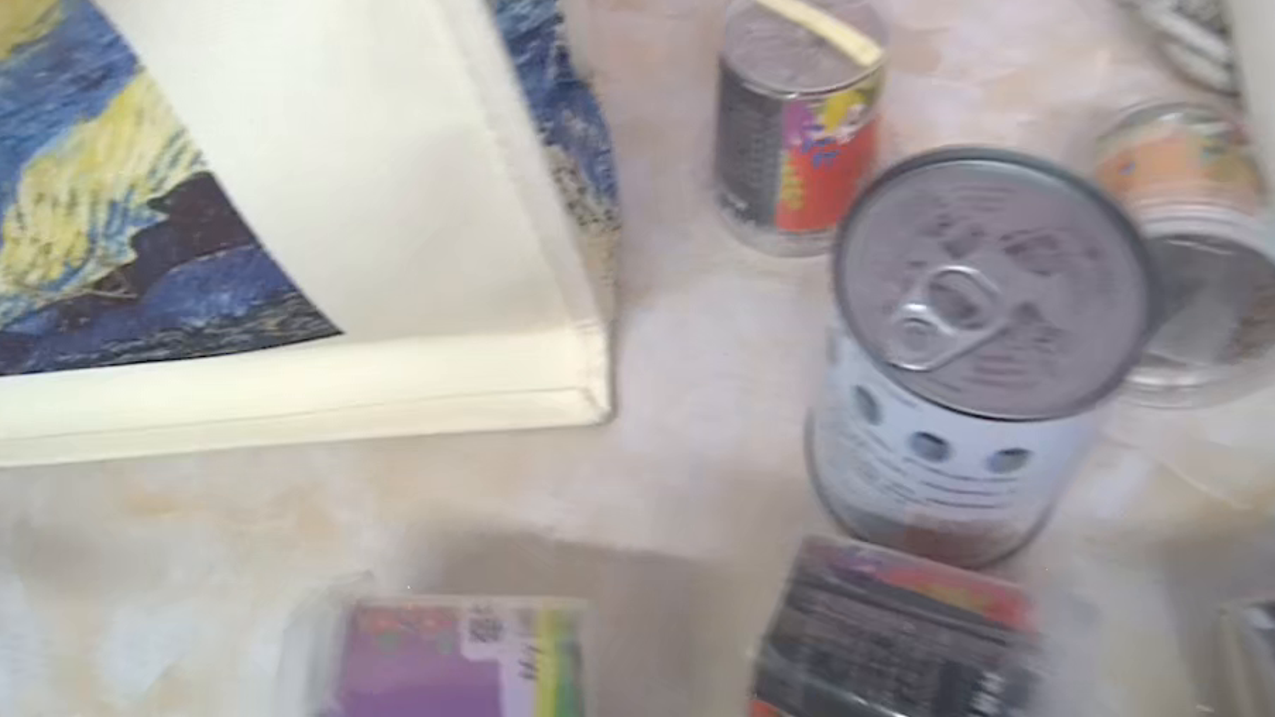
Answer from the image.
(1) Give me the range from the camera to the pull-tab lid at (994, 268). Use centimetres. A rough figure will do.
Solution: 23 cm
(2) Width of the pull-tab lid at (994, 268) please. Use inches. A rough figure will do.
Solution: 3 in
